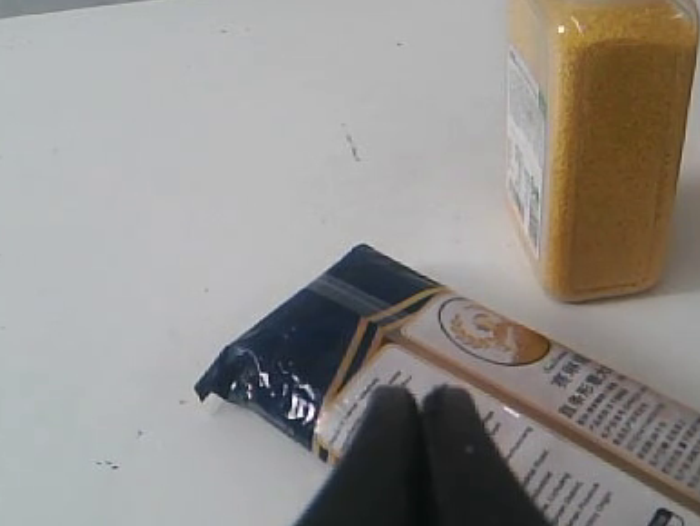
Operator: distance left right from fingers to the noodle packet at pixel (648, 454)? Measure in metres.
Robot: 0.07 to the right
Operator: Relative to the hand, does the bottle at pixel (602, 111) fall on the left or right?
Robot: right
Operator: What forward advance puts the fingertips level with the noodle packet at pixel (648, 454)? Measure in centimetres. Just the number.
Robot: 13
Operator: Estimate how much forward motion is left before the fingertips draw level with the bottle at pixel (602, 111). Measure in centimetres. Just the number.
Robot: 21
